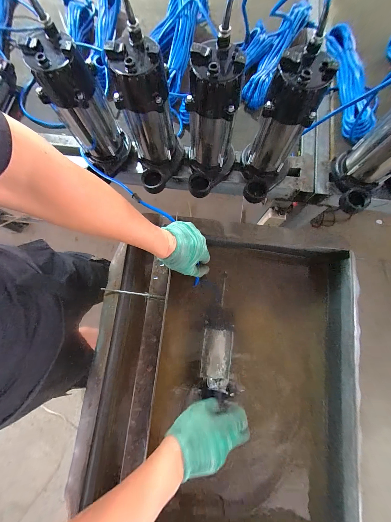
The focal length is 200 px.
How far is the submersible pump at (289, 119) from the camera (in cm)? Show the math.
Endpoints: (317, 40), (244, 198)
Physical span ≈ 35.8 cm
Apparent span = √((317 − 244)² + (198 − 40)²) = 174 px
Depth = focal length × physical span ÷ apparent span = 200 × 35.8 ÷ 174 = 41.1 cm
